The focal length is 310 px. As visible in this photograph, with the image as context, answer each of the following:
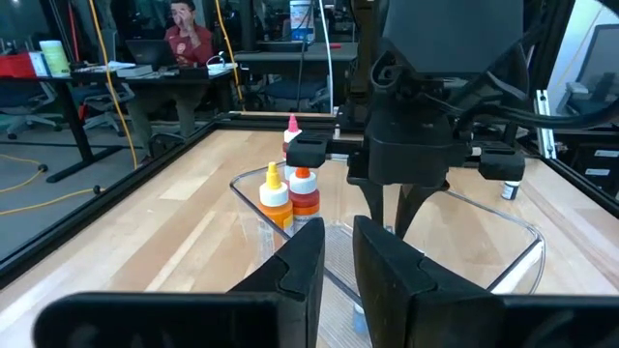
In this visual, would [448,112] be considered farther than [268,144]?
No

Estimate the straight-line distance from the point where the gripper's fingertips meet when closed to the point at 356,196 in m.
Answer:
0.38

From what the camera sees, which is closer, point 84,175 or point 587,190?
point 587,190

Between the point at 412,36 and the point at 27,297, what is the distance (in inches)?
16.05

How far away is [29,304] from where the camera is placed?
29.6 cm

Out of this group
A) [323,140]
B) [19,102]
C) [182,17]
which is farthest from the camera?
[19,102]

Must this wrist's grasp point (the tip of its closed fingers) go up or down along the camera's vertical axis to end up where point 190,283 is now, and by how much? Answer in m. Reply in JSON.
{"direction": "down", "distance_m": 0.090}

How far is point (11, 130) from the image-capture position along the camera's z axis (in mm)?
3158

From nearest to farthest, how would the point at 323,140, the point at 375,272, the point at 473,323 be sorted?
the point at 473,323 → the point at 375,272 → the point at 323,140

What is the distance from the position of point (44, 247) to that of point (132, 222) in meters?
0.09

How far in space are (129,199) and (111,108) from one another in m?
3.28

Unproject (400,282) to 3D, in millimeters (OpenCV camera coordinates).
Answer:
(18, 21, 63)

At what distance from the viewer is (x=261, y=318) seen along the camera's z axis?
35 mm

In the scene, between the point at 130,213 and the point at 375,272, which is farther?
the point at 130,213

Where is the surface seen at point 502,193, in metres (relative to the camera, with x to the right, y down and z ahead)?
(0.294, 0.026, 0.480)

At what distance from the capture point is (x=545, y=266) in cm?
33.9

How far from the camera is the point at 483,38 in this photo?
0.15 meters

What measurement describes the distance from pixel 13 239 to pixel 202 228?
1942 mm

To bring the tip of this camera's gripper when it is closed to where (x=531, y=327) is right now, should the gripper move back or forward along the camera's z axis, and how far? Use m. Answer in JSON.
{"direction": "back", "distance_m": 0.074}

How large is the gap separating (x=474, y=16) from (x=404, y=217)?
16.8cm

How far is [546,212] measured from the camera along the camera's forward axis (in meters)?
0.43

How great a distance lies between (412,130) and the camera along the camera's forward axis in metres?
0.20

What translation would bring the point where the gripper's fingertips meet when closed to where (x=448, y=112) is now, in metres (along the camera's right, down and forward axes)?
(0.081, -0.062, 0.099)

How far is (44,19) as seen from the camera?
2.59 m

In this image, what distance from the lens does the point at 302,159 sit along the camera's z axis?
0.26 meters

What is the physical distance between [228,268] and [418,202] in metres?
0.21

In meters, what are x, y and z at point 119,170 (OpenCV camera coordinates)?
(-1.502, -0.051, 2.422)
